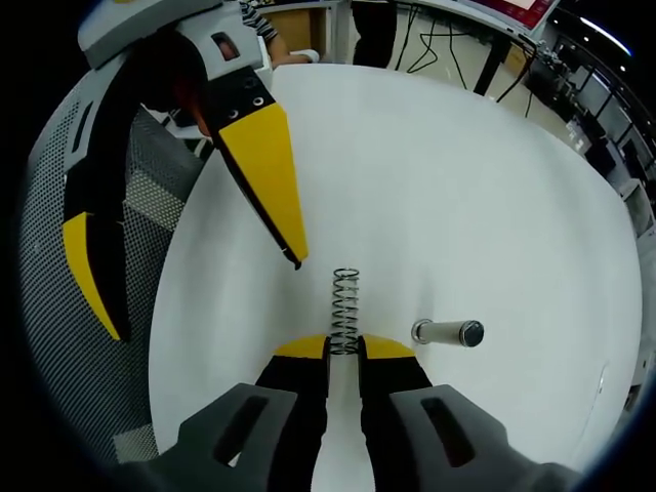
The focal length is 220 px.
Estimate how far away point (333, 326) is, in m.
0.124
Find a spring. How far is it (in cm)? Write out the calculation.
Position in the image: (344, 281)
Opposite edges: (332, 310), (357, 311)
Size in pixels = √((357 − 332)² + (311 − 310)²) = 25 px
Actual size ≈ 1.5 cm
Depth = focal length × actual size ÷ size in pixels = 220 × 1.5 ÷ 25 = 13.2 cm
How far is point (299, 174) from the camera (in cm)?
16.8
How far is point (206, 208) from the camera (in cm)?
15.8
